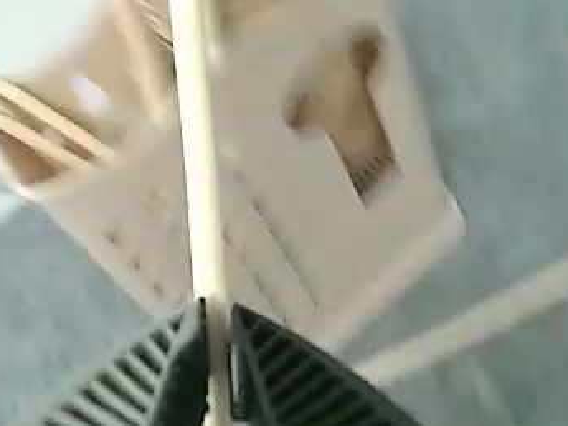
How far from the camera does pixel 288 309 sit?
1.084 ft

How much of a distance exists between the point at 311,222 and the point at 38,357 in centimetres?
19.4

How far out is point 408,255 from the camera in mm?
341

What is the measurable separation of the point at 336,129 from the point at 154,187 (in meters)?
0.079

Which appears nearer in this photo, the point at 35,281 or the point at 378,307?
the point at 378,307

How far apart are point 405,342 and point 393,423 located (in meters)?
0.228

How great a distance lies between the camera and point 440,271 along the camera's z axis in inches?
13.04

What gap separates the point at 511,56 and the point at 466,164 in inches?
2.59

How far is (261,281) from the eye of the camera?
314mm

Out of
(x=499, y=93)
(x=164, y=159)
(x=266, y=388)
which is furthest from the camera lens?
(x=499, y=93)

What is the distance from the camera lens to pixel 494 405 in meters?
0.291

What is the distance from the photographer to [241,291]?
0.310 metres

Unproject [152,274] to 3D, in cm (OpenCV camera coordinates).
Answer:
(-5.1, 2.4, 28.7)

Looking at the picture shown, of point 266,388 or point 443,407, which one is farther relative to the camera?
point 443,407

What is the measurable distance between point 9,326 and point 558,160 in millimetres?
316

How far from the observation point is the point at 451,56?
1.282ft

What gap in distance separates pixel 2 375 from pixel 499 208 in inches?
11.09

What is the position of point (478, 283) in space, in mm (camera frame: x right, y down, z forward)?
(83, 30, 320)

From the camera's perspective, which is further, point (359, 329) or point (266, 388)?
point (359, 329)

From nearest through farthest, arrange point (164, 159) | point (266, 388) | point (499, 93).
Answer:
point (266, 388), point (164, 159), point (499, 93)

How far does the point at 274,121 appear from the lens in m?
0.275

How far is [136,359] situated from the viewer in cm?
11.0

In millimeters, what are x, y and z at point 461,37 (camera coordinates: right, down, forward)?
(94, -93, 395)
